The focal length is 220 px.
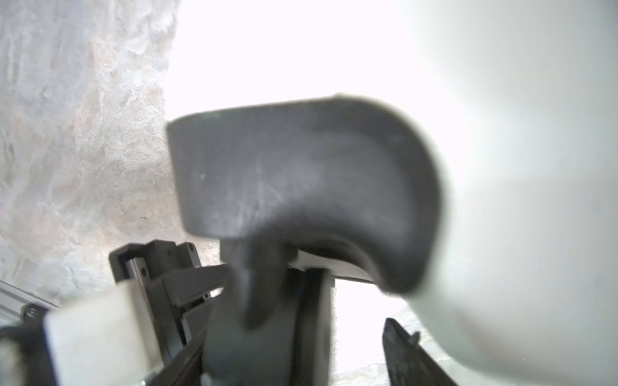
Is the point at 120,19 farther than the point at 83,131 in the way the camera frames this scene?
No

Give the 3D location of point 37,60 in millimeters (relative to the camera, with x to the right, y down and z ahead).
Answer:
(-409, -220, 343)

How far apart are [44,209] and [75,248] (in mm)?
84

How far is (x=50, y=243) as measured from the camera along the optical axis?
0.37m

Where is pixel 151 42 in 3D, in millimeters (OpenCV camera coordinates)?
(-203, -216, 302)

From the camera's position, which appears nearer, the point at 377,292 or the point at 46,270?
the point at 377,292

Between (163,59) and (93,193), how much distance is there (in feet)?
0.73

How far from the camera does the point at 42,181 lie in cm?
36.2

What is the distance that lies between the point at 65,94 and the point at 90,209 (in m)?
0.17

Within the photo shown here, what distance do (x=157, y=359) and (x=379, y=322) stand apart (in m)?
0.25

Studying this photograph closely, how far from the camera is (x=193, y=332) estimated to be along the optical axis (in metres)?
0.14

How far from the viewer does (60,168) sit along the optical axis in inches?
13.88

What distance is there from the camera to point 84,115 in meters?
0.34

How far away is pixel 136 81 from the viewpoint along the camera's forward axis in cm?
31.1

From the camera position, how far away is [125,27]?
1.011 feet

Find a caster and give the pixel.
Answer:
[264, 320]

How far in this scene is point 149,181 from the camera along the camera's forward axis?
1.053ft

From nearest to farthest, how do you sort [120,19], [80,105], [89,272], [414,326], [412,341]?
[412,341]
[414,326]
[120,19]
[80,105]
[89,272]
